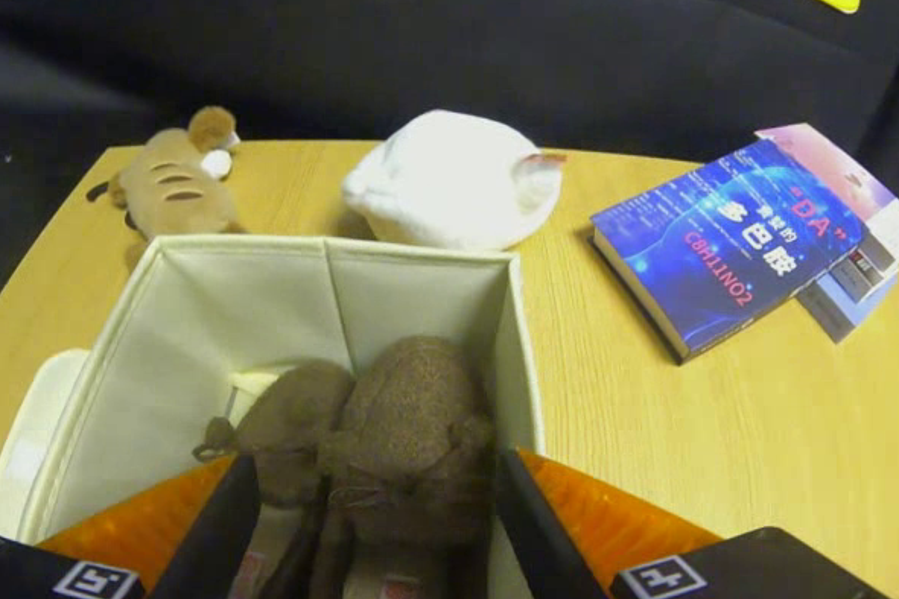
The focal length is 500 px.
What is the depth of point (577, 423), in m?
0.337
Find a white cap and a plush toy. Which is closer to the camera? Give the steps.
White cap: pixel (451, 180), depth: about 36.5 cm
Plush toy: pixel (169, 180), depth: about 45.5 cm
Depths: 36.5 < 45.5
Answer: white cap
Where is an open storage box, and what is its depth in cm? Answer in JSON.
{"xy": [192, 309], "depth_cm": 26.9}
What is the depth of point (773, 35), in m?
0.471
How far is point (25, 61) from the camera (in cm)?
51.8
